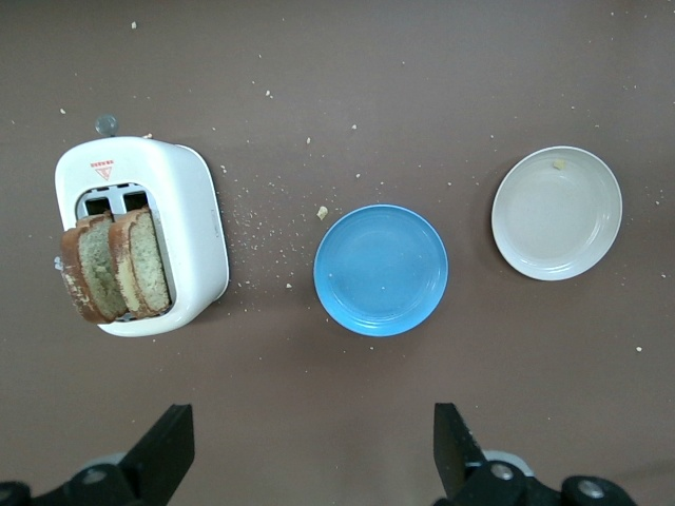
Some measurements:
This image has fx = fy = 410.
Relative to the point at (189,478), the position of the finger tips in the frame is higher.
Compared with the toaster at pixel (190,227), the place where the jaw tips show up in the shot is lower.
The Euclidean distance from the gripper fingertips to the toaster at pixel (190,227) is 14.0 inches.
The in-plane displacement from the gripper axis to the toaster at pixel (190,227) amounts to 6.4 inches left and 2.8 inches up.
